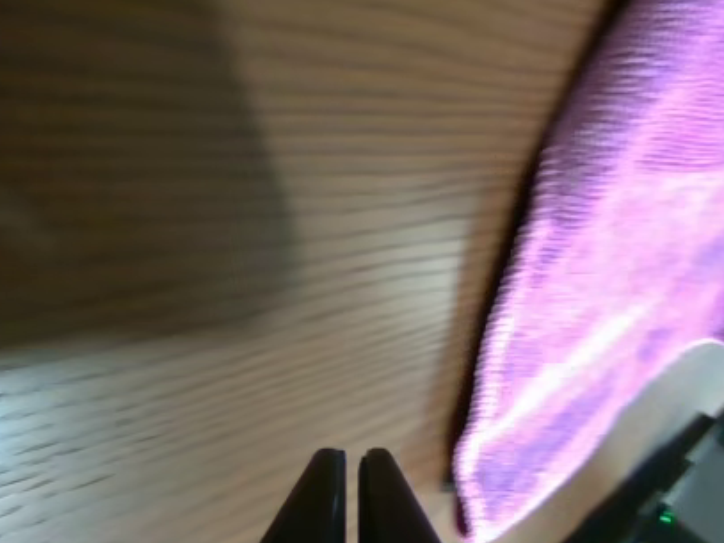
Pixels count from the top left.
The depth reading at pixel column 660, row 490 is 20.2 in.
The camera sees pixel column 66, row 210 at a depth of 2.9 in.
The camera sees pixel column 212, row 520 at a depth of 5.0 in.
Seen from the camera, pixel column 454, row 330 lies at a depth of 6.3 in.
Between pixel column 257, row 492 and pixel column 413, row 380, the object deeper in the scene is pixel column 413, row 380.
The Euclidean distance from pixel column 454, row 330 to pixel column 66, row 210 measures 4.3 in.
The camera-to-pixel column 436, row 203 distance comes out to 5.0 in.
